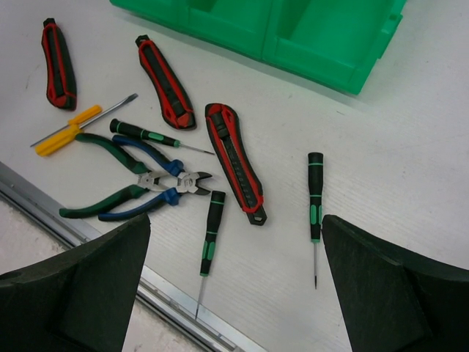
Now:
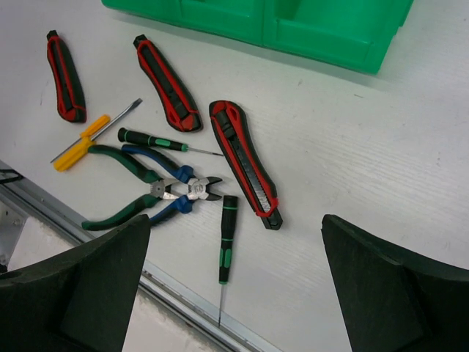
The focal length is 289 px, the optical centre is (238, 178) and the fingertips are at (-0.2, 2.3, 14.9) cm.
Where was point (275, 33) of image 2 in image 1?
[274, 49]
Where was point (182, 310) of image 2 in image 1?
[156, 304]
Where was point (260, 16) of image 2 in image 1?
[263, 32]
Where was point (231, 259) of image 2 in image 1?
[214, 252]
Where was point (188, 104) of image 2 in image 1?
[185, 103]
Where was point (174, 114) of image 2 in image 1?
[171, 111]
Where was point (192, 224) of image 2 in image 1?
[177, 217]
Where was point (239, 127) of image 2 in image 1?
[233, 128]
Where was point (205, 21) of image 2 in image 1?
[210, 30]
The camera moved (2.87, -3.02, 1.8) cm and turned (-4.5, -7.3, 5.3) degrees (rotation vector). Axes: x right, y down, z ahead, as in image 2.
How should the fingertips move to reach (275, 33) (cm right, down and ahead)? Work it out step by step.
Same point in image 1: (274, 49)
Lens distortion: small
Corrected for the turn = (274, 49) rotated by (4.5, 7.3, -5.3) degrees = (300, 13)
Parallax in x = 300 - 275 = 25 px
Pixels from centre = 300 - 238 = 62 px
Depth = (focal length * move right - pixels from centre * move ahead) / parallax = (289 * 2.87 - 62 * 1.8) / 25 = (829.43 - 111.6) / 25 = 717.83 / 25 = 28.7 cm
Right of the camera ~ 3.8 cm
Down from the camera ~ -14.5 cm
From the fingertips = (right, down, depth) - fingertips = (3.8, -14.5, 28.7) - (-0.2, 2.3, 14.9) = (4.0, -16.8, 13.8) cm
Between the fingers? no
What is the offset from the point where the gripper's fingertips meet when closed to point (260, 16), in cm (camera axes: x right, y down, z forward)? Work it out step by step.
Same point in image 1: (263, 32)
Lens distortion: small
Corrected for the turn = (263, 32) rotated by (4.5, 7.3, -5.3) degrees = (287, -4)
Parallax in x = 287 - 260 = 27 px
Pixels from centre = 287 - 238 = 49 px
Depth = (focal length * move right - pixels from centre * move ahead) / parallax = (289 * 2.87 - 49 * 1.8) / 27 = (829.43 - 88.2) / 27 = 741.23 / 27 = 27.5 cm
Right of the camera = (x - centre x) * depth / focal length = (260 - 238) * 27.5 / 289 = 2.1 cm
Down from the camera = (y - centre y) * depth / focal length = (16 - 178) * 27.5 / 289 = -15.4 cm
From the fingertips = (right, down, depth) - fingertips = (2.1, -15.4, 27.5) - (-0.2, 2.3, 14.9) = (2.3, -17.7, 12.6) cm
Between the fingers? no
